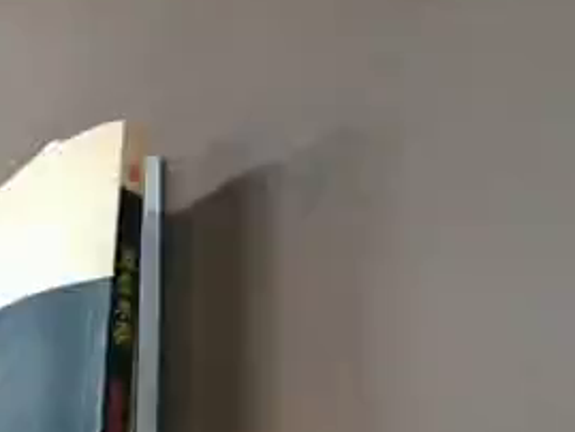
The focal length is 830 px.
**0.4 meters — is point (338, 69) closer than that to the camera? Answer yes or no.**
Yes

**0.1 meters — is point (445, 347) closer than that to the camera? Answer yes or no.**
No

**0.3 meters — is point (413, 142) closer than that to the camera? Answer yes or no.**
Yes

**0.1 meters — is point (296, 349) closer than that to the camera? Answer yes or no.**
No

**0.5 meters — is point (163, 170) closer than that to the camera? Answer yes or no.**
Yes

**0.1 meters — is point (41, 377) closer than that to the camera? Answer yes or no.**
No

